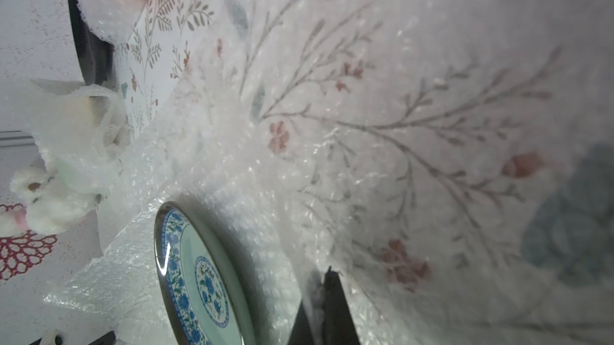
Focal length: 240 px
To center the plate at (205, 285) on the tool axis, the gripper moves 92 mm to the left and 78 mm down.
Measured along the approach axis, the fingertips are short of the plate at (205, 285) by 56 mm.
